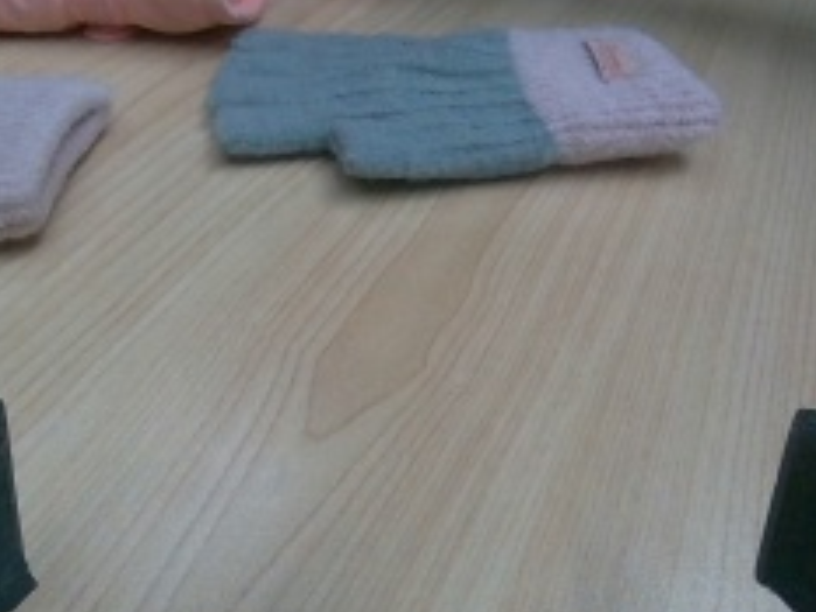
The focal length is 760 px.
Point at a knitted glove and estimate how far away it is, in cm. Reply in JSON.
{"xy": [492, 103], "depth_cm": 24.1}
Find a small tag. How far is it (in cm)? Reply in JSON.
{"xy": [614, 61], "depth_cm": 25.0}
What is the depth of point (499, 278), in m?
0.201
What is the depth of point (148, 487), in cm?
15.1
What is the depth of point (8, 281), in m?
0.197
